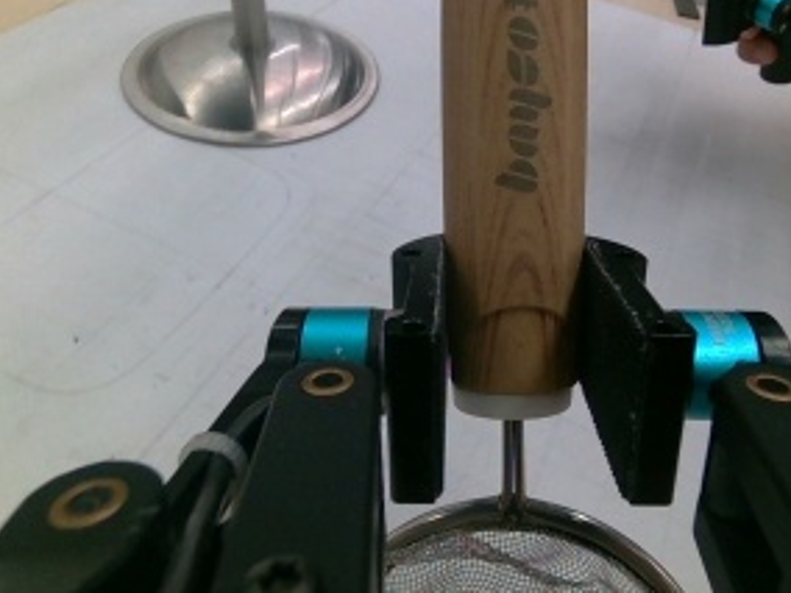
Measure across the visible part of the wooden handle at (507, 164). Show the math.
Actual size ≈ 2.0 cm
Edge pixels: (444, 164), (583, 164)
Apparent size = 583 − 444 = 139 px
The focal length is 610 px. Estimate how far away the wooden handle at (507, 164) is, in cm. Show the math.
Depth = focal length × actual size ÷ apparent size = 610 × 2.0 ÷ 139 = 8.8 cm
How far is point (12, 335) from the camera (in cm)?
23.2
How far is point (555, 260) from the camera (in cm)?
8.6
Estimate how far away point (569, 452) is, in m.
0.230
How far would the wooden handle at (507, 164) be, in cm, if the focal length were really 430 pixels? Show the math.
Depth = focal length × actual size ÷ apparent size = 430 × 2.0 ÷ 139 = 6.2 cm
